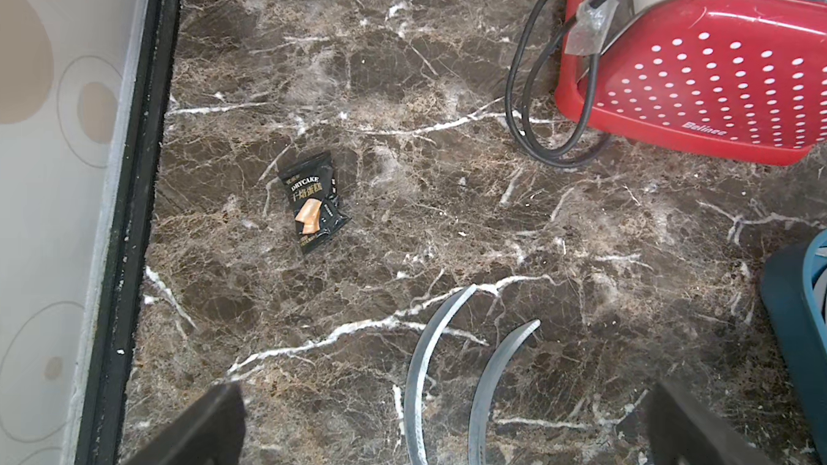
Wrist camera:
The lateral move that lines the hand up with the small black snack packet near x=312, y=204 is 12 cm to the left.
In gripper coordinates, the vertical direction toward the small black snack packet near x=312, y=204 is down.
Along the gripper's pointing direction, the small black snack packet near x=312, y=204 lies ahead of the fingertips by 26 cm.
